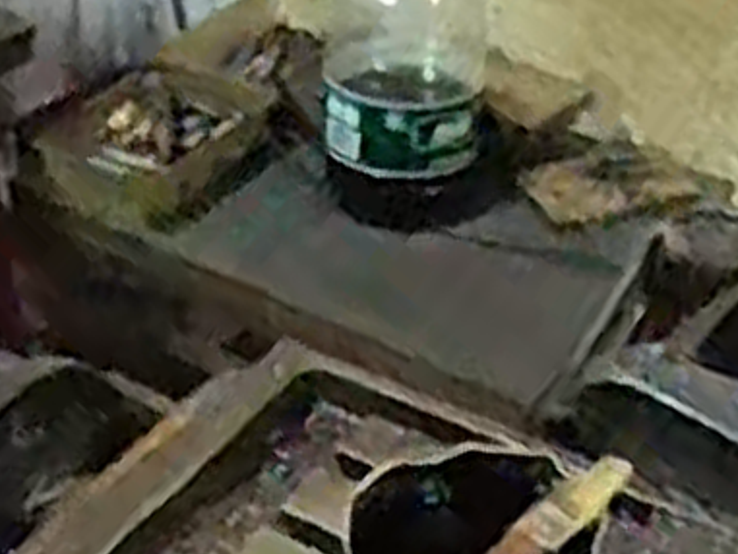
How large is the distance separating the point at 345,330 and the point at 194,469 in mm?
854

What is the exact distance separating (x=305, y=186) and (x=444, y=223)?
0.167 metres

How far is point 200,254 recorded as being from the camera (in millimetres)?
1733

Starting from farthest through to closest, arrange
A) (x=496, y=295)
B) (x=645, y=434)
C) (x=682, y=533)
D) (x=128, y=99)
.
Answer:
(x=128, y=99) > (x=496, y=295) > (x=645, y=434) > (x=682, y=533)

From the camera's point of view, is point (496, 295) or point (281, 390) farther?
point (496, 295)

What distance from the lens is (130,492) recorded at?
2.379ft

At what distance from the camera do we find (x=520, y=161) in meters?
1.734

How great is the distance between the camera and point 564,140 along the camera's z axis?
1.734 m

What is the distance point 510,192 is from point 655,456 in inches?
39.41

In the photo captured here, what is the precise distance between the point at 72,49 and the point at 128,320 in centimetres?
70.7

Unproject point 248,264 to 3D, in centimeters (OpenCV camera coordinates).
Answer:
(-14.0, -1.5, 172.2)

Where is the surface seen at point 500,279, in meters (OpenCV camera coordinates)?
(0.142, 0.004, 1.622)

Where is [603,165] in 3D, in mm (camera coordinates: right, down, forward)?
(261, -123, 1691)

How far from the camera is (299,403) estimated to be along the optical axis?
788 millimetres

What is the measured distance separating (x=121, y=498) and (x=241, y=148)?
1.064m

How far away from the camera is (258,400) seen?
78.5 cm

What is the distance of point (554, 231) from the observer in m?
1.656

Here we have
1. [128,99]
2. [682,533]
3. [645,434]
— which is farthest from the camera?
[128,99]

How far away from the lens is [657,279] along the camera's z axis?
2.965 ft

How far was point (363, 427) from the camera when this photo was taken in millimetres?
776

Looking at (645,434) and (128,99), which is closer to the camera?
(645,434)

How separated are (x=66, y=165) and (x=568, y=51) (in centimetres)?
65.6

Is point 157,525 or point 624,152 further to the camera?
point 624,152
